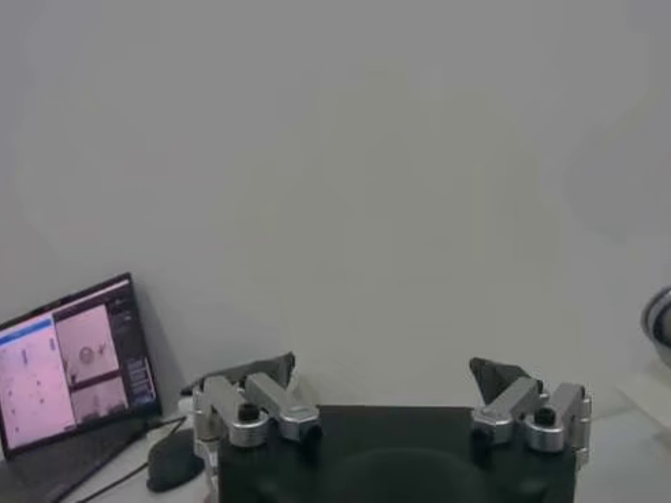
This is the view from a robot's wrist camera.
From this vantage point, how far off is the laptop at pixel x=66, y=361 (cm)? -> 83.2
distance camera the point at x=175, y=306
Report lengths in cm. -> 79.9
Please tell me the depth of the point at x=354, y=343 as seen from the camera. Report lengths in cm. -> 71.2
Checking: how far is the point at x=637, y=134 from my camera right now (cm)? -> 56.2
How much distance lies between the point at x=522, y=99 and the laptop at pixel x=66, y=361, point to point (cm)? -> 87.4
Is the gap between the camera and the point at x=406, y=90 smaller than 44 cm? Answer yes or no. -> No.
